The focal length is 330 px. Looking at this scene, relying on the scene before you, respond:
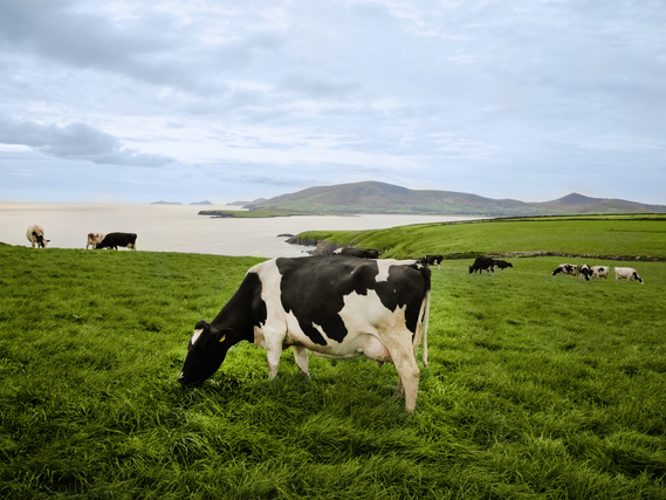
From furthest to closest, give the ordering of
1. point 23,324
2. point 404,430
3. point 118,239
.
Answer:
1. point 118,239
2. point 23,324
3. point 404,430

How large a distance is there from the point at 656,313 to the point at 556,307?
3.47m

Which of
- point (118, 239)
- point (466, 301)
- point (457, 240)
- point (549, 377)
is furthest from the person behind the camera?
point (457, 240)

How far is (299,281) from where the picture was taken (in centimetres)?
503

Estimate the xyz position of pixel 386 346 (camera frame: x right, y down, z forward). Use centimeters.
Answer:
(75, 132, 456)

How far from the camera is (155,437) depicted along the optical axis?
12.4ft

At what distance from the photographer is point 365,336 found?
4.69m

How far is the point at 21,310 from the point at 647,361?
46.1 ft

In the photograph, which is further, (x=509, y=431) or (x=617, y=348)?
(x=617, y=348)

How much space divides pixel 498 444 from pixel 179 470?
11.4ft

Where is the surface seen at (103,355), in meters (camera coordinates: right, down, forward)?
(-3.96, 1.83, 5.93)

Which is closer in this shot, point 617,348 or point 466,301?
point 617,348

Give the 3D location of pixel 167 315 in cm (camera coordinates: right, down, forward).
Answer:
(-453, 182, 939)

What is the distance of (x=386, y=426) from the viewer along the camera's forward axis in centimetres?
417

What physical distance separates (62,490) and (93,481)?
0.23m

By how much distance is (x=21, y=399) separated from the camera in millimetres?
4389

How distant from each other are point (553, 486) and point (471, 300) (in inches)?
429

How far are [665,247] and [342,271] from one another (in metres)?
44.0

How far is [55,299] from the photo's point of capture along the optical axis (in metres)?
9.47

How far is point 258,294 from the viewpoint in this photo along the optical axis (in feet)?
17.4

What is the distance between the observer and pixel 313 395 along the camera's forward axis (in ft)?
15.6

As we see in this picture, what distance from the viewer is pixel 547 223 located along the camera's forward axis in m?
57.1

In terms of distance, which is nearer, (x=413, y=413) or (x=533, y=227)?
(x=413, y=413)
